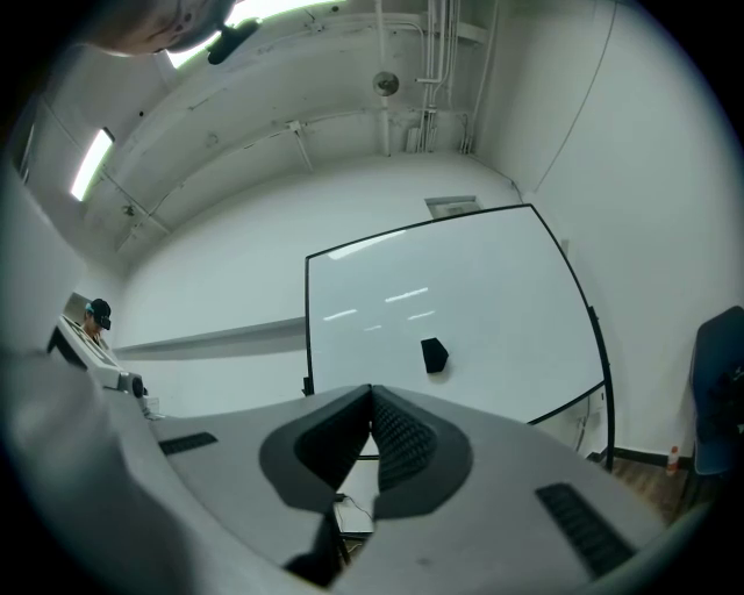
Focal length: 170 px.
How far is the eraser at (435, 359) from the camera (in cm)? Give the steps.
Actual span ≈ 10.9 cm
Edges: (432, 338), (438, 372)
Apparent span = sqrt((438 - 432)^2 + (372 - 338)^2) = 35 px
Distance from the camera = focal length * actual span / apparent span = 170 * 10.9 / 35 = 52.9 cm
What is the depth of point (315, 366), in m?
0.633
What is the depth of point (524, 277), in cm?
56.0
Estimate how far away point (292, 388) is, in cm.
86.4
